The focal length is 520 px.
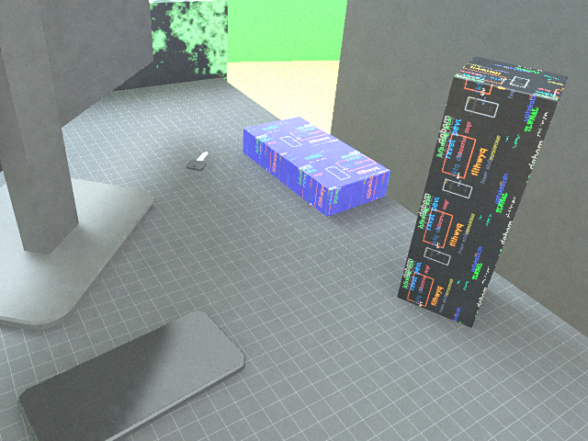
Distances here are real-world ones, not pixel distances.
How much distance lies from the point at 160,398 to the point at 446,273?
0.255m

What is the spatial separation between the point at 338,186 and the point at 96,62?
11.73 inches

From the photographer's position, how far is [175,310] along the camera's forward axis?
1.487 ft

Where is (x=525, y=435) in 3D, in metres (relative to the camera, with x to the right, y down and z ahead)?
(0.168, 0.156, 0.376)

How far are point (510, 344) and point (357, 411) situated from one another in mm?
161

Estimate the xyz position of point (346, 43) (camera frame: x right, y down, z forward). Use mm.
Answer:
(110, -369, 1079)

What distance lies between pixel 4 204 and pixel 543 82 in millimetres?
523

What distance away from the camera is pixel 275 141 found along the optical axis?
2.185 ft

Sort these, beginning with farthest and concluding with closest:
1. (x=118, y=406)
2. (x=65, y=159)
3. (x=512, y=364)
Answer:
(x=65, y=159), (x=512, y=364), (x=118, y=406)

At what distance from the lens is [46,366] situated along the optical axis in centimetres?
39.3

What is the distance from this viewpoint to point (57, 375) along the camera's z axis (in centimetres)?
37.7

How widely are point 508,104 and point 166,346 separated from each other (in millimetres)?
312

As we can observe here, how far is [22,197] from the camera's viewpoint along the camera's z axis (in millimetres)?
453

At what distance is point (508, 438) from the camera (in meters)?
0.373

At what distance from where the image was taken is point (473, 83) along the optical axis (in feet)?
1.201

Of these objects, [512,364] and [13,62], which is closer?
[13,62]

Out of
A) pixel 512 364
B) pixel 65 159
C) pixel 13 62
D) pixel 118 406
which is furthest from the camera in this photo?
pixel 65 159

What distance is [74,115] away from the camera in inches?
21.23

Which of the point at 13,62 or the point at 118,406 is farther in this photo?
the point at 13,62

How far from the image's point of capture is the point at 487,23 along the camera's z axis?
31.28 inches

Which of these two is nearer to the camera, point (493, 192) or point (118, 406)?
point (118, 406)

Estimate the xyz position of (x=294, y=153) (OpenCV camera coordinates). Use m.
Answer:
(0.001, -0.082, 0.640)

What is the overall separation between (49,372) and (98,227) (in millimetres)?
176
